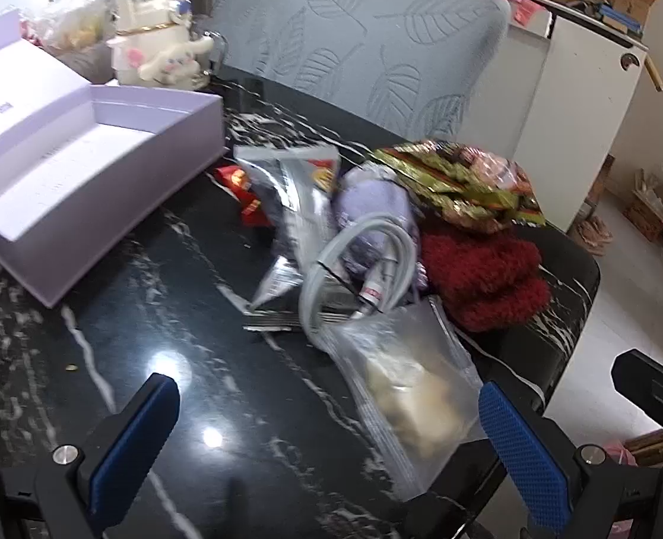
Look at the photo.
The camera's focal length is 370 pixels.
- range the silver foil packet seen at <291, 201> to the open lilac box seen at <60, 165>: 0.304 m
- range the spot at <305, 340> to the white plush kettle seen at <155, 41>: 0.348 m
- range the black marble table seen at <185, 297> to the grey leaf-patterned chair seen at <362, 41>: 0.475 m
